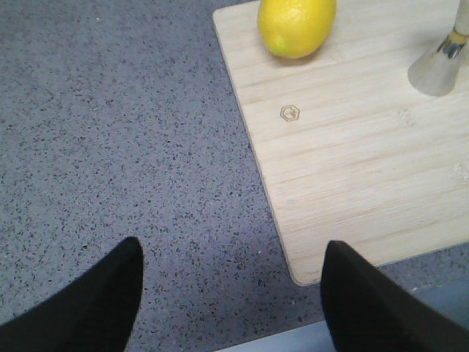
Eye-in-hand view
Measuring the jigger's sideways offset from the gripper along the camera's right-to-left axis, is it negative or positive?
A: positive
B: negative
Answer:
B
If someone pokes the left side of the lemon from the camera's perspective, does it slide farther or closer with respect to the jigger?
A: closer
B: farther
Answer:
A
